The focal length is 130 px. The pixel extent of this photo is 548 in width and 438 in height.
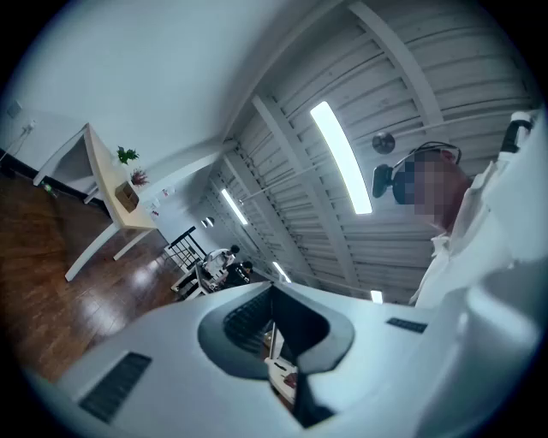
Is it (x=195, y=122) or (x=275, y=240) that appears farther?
(x=275, y=240)

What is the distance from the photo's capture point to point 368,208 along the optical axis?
1.149 m

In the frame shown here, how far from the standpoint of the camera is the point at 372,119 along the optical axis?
1018 millimetres

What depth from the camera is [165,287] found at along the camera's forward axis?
5.935 ft

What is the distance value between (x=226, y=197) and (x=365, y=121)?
3295 millimetres

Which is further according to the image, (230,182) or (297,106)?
(230,182)

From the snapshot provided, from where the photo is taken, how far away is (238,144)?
2.691 m

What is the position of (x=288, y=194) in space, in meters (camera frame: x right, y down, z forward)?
(0.340, -0.521, 2.719)

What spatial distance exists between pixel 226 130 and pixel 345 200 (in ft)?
8.091

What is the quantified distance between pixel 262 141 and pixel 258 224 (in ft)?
9.549

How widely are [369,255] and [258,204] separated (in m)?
2.659

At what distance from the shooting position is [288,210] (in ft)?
9.977

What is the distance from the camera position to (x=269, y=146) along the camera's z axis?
2.254m

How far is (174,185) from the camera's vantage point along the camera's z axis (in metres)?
2.905

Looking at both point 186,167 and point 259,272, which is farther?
point 259,272

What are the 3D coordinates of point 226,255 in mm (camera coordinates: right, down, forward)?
(-1008, 792, 2660)

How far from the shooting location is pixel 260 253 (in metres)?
5.144
